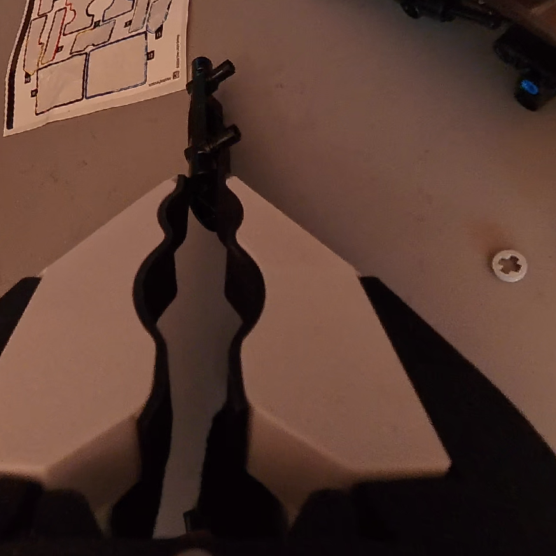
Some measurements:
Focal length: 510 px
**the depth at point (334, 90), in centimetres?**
16.8 cm.

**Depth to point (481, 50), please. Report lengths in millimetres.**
153 mm.

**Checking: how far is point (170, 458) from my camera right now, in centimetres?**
16.4 cm.

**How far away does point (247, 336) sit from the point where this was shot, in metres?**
0.084 m.

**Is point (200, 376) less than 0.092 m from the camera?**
Nope.

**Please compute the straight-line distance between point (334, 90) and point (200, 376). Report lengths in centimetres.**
10.3 cm.

